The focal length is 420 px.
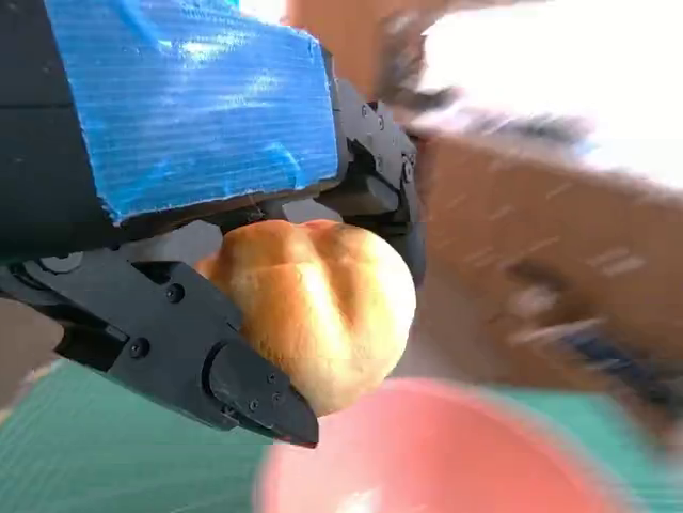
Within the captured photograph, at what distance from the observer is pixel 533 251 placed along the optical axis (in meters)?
1.912

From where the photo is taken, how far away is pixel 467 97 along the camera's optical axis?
2.696 metres

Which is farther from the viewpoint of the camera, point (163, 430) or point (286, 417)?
point (163, 430)

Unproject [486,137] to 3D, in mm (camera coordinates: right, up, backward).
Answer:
(788, 657, -2250)

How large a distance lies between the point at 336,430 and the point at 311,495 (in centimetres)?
4.1

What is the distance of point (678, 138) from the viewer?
1.576 m

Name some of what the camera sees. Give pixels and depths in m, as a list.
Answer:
- roll (320, 310): 0.120 m
- blurred bowl (448, 454): 0.288 m

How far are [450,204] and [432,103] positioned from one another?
0.966 m

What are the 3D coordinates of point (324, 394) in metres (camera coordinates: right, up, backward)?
(-0.004, -0.039, -0.121)

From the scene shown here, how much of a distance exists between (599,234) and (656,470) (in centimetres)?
147.3

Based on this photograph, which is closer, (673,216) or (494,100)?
(673,216)

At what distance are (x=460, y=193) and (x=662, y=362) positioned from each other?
126.7 centimetres

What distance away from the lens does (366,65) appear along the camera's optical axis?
10.270 ft

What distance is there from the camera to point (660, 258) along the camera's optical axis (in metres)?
1.430

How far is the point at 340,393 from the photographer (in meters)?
0.123

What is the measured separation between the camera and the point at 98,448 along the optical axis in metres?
0.319

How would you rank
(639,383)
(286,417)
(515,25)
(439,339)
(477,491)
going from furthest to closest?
(515,25) > (439,339) > (639,383) > (477,491) > (286,417)

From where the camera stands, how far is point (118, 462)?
311 mm
